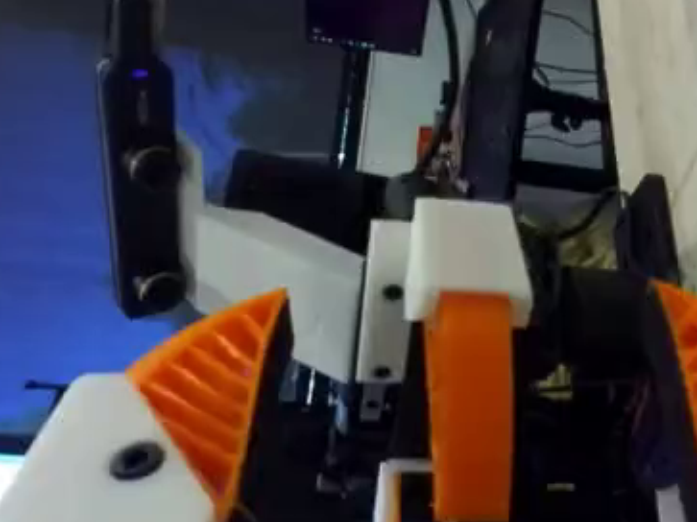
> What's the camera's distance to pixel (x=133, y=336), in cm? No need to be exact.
254 cm
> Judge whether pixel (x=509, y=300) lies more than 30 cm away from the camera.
No
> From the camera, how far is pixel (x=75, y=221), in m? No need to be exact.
2.66 m
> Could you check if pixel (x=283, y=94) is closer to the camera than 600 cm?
Yes
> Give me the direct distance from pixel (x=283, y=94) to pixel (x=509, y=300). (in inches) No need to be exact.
103 in
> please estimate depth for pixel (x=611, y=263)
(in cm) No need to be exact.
55 cm
